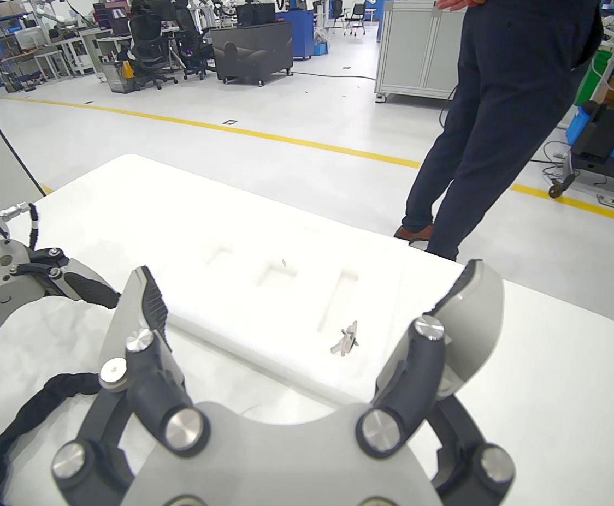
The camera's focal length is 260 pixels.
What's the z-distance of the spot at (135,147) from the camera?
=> About 2301mm from the camera.
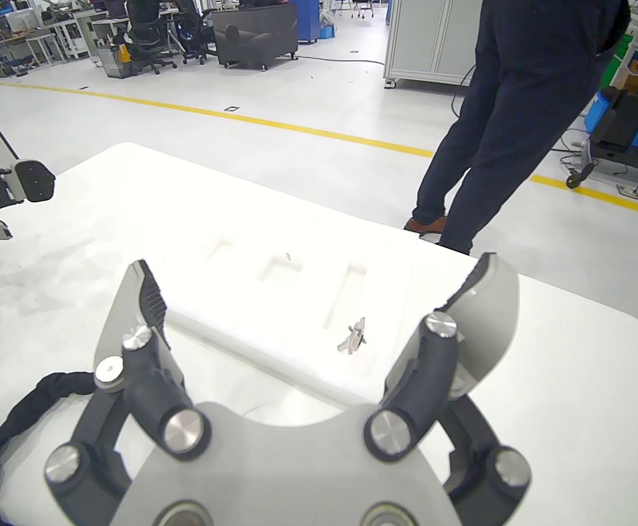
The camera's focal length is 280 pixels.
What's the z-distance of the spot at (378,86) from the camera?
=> About 2820mm from the camera.
